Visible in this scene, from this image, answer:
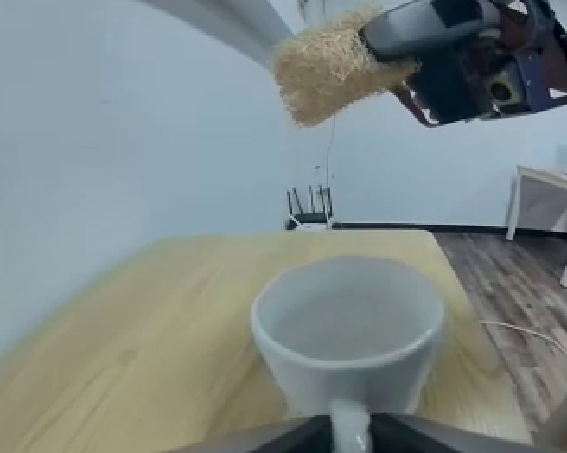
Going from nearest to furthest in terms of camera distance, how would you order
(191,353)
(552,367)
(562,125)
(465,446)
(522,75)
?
(465,446) < (522,75) < (191,353) < (552,367) < (562,125)

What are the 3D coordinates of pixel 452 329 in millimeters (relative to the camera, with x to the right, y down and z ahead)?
(150, 90, 189)

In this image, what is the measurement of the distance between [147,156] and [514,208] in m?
2.549

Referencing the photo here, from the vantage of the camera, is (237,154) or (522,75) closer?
(522,75)

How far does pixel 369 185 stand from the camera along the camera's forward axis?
7.158ft

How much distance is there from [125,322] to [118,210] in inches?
13.11

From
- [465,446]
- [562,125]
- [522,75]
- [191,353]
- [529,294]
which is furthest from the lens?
[562,125]

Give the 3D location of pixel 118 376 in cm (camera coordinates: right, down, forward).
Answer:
(-16.2, 13.0, 20.8)

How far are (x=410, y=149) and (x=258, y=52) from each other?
4.563 ft

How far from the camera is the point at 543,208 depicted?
1645mm

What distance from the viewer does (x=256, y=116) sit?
1273mm

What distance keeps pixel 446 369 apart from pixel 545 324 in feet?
4.470

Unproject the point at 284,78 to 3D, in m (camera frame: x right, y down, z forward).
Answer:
(-0.002, -0.086, 0.148)

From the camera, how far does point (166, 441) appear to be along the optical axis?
14.5 cm

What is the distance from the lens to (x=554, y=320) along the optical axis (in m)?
0.812

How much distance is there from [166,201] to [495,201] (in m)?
2.409

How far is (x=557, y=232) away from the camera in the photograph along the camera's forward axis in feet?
5.332

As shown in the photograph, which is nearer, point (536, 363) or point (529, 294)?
point (536, 363)

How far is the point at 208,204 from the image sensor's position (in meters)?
0.884

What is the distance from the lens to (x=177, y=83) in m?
0.716

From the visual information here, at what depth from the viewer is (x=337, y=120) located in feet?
6.956

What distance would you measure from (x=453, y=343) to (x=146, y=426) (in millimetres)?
261

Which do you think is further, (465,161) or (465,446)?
(465,161)
